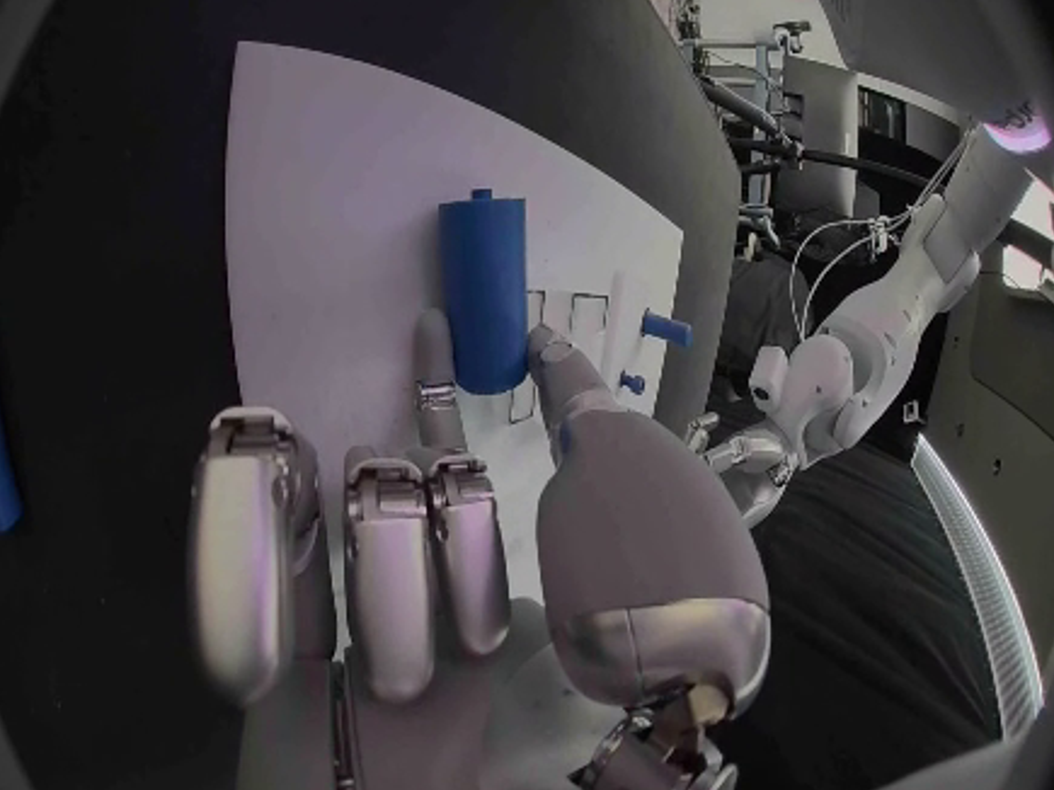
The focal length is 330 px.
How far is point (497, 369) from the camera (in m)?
0.123
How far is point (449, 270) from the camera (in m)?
0.116
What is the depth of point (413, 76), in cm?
9.3
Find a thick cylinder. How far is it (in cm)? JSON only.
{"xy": [483, 238], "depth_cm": 10.8}
